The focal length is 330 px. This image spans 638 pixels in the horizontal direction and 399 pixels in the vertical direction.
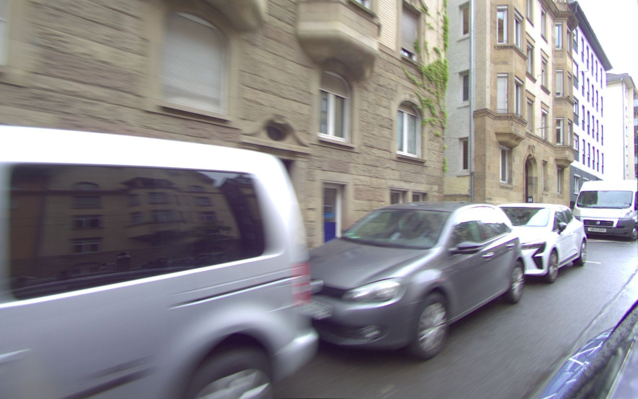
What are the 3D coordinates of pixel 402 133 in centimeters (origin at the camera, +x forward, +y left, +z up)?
(1131, -301, 206)

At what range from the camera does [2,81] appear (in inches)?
181

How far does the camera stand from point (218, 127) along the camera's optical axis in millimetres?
6668

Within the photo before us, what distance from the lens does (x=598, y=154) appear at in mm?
31883

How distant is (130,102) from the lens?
565 cm

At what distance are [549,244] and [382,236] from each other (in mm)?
3302

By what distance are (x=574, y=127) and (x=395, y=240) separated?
86.0 ft

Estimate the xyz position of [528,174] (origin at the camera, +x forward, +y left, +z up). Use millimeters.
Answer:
(18598, -12048, 1168)

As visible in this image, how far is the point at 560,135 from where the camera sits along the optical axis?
2513cm

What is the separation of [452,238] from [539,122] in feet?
66.0

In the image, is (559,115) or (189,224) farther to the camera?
(559,115)

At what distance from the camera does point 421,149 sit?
38.8ft

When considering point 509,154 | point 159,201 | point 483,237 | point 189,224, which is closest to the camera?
point 159,201

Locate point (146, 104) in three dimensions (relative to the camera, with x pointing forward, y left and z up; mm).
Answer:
(5800, 2967, 1533)

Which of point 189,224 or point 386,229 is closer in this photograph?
point 189,224

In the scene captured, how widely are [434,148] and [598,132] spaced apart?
31.2 metres

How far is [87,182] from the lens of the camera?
1470 millimetres

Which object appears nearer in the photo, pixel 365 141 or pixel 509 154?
pixel 365 141

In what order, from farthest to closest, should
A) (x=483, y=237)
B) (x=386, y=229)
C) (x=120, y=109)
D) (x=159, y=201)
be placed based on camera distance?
(x=120, y=109), (x=386, y=229), (x=483, y=237), (x=159, y=201)

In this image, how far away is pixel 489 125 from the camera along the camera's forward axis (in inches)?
609

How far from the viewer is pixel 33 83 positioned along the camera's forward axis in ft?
15.8

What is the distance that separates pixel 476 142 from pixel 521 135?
124 inches

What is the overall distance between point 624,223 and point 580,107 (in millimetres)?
20187
